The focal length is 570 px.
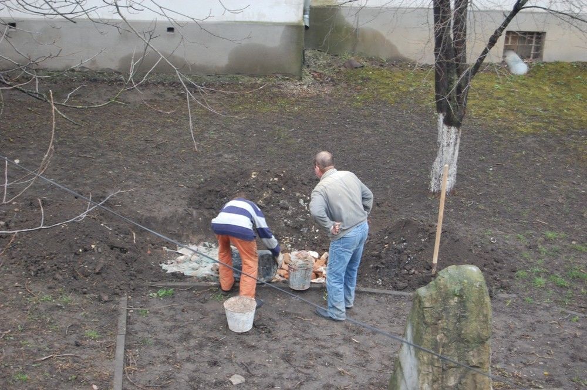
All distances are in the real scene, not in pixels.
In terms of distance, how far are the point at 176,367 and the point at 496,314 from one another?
11.9 ft

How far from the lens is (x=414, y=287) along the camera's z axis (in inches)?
276

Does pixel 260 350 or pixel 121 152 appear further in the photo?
pixel 121 152

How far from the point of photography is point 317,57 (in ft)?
43.4

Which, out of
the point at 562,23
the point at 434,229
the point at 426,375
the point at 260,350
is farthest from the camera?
the point at 562,23

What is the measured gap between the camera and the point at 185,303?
6598 millimetres

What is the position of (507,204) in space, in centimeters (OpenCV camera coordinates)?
(337, 16, 892)

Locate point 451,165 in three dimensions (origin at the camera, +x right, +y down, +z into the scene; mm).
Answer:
(2515, -467, 8992)

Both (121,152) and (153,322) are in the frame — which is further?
(121,152)

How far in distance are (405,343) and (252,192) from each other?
14.6 ft

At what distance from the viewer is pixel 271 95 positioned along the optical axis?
1195 cm

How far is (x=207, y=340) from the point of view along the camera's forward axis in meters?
5.87

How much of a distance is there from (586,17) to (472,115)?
4141mm

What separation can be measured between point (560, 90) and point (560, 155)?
2.83 m

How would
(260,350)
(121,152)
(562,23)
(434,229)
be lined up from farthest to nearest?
(562,23) → (121,152) → (434,229) → (260,350)

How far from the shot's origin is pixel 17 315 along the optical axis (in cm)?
590

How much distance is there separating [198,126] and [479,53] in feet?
21.3

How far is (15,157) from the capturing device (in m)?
9.52

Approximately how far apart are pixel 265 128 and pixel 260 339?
567 centimetres

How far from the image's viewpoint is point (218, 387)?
5.16 m

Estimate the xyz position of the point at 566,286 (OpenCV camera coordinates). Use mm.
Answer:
(3367, 1128, 6969)

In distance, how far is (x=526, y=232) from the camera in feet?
26.9
